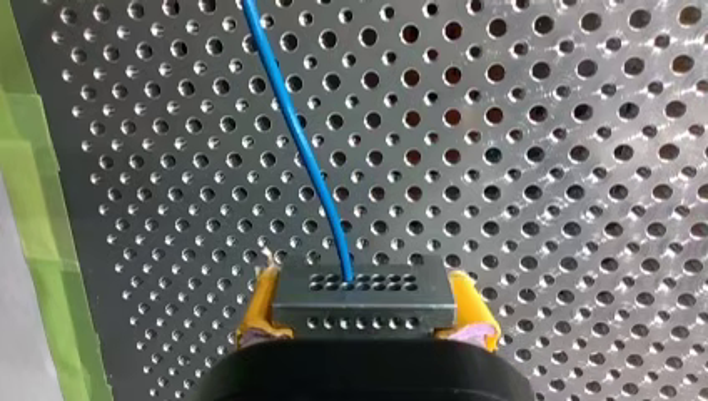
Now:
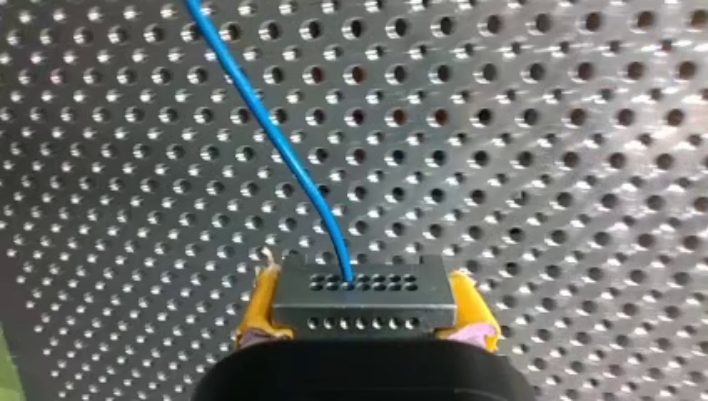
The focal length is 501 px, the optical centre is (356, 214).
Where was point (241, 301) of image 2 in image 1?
hidden
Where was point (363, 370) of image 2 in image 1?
on the gripper
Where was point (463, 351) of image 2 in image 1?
on the gripper
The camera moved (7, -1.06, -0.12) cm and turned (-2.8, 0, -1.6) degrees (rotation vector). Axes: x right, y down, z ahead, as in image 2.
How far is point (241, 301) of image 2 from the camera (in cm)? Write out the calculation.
Match in image 1: hidden, so can't triangulate
Estimated depth ≈ 30.8 cm
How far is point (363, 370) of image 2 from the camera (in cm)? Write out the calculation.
Match in image 1: it moves with the camera, so can't triangulate
Estimated depth ≈ 8.1 cm
